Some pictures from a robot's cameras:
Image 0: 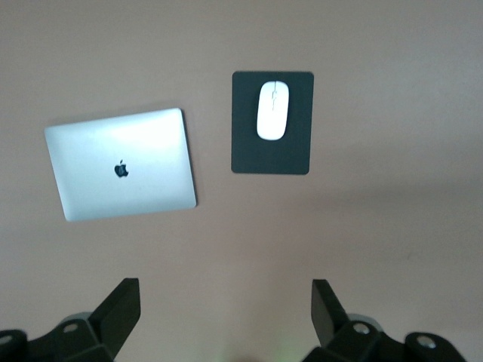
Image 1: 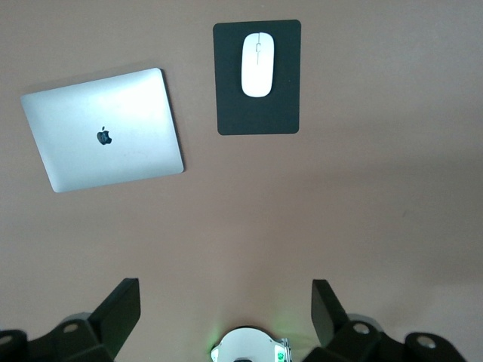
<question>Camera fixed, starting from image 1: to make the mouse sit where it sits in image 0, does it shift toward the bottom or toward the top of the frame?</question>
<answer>toward the bottom</answer>
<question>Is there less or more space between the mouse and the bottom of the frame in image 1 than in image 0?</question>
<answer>more</answer>
